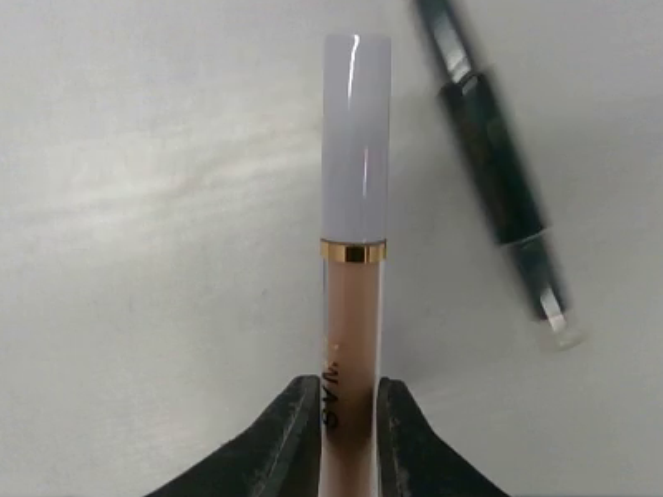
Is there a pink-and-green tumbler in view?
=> no
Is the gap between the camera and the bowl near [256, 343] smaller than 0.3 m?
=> I can't answer that: there isn't a bowl in the photo.
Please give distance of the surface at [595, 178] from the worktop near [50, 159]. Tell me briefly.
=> Somewhere around 0.163 m.
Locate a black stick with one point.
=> [489, 151]
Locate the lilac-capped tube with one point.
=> [352, 267]
